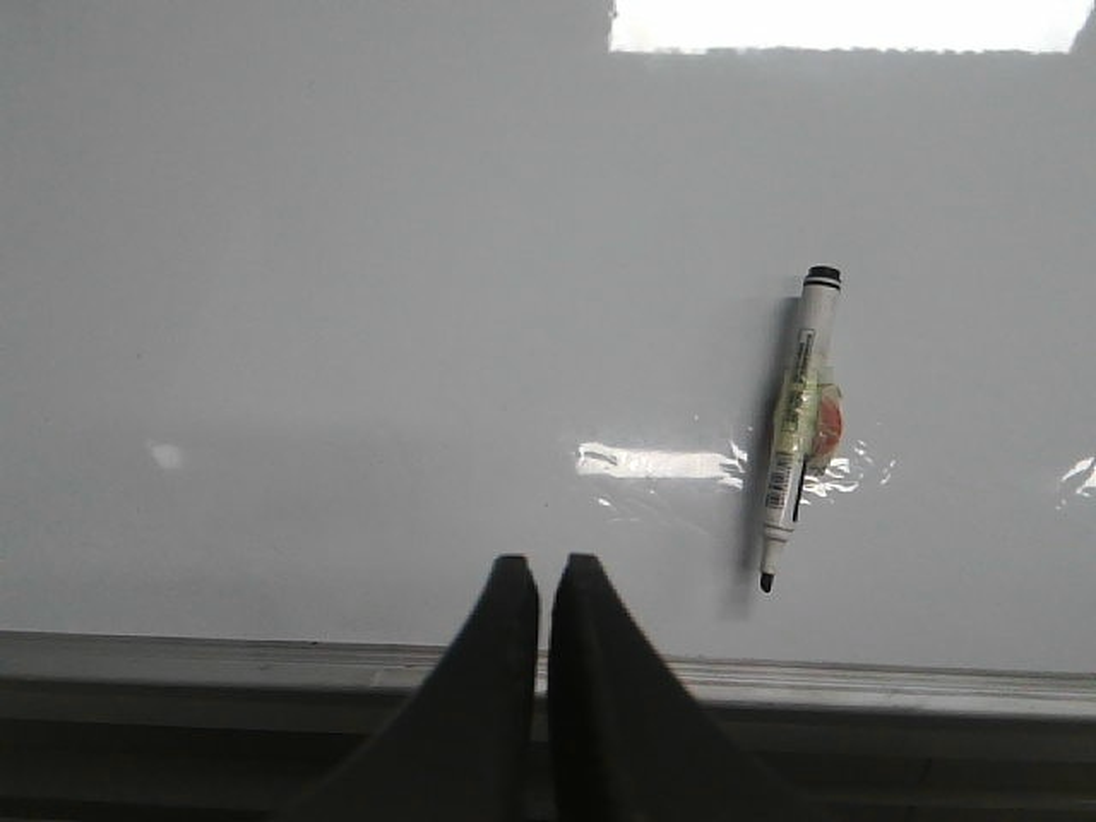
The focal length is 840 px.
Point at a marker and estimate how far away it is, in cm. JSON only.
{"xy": [797, 406], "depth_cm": 34.3}
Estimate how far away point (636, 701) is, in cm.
7.8
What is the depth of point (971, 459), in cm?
36.7
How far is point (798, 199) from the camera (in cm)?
37.1
